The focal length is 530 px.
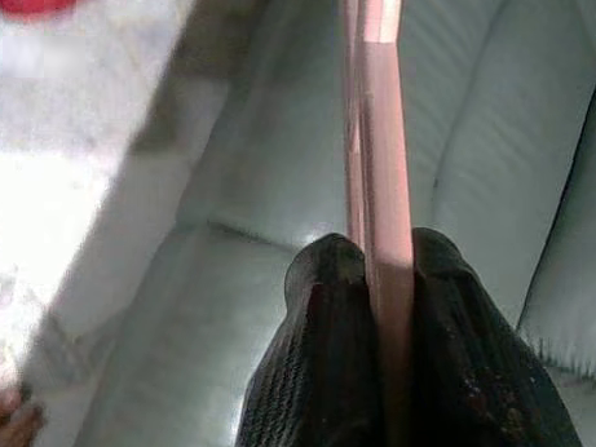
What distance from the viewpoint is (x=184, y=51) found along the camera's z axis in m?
0.85

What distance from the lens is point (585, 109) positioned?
2.712ft

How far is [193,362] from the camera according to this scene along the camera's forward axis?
20.44 inches

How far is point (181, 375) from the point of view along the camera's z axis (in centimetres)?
52.1

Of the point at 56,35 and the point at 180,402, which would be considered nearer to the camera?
the point at 180,402

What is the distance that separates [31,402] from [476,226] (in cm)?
68.6

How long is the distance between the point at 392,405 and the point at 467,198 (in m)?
0.62

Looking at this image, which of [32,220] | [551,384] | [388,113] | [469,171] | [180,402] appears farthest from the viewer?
[32,220]

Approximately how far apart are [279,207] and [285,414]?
0.47m

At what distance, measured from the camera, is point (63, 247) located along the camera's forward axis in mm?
791

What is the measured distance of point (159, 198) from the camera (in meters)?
0.86

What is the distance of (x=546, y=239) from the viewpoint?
81.0 cm

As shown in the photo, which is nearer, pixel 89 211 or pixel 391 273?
pixel 391 273

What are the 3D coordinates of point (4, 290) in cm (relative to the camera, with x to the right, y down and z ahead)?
(-40.9, 9.3, 75.7)

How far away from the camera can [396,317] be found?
0.07 meters

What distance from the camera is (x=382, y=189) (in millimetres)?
79

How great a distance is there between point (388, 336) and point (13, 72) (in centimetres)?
79.3

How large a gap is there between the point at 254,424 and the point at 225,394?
1.534ft

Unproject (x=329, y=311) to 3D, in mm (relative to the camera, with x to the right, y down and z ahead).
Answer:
(4, 12, 69)

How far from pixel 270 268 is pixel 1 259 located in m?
0.45

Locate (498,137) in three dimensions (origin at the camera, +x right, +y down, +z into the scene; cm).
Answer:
(26.7, -11.4, 67.4)

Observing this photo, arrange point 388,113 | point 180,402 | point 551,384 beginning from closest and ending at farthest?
point 551,384 → point 388,113 → point 180,402

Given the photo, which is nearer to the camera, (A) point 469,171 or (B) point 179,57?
(A) point 469,171
